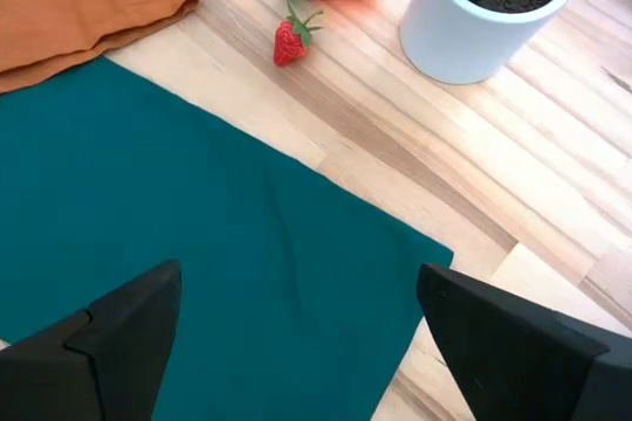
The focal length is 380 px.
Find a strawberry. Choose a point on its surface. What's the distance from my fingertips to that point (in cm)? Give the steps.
Where the fingertips would meet: pixel (297, 278), depth ≈ 10.9 cm
Strawberry: pixel (293, 39), depth ≈ 30.3 cm
Forward = object depth - fingertip depth = 30.3 - 10.9 = 19.4 cm
Right of the fingertips ≈ 1.6 cm
Down from the fingertips ≈ -15.8 cm
Distance = sqrt(forward^2 + right^2 + down^2) = sqrt(19.4^2 + 1.6^2 + (-15.8)^2) = 25.1 cm
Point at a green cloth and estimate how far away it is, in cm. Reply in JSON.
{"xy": [114, 183], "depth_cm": 30.5}
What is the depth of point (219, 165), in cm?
30.5
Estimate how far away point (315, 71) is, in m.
0.325
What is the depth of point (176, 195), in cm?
30.0
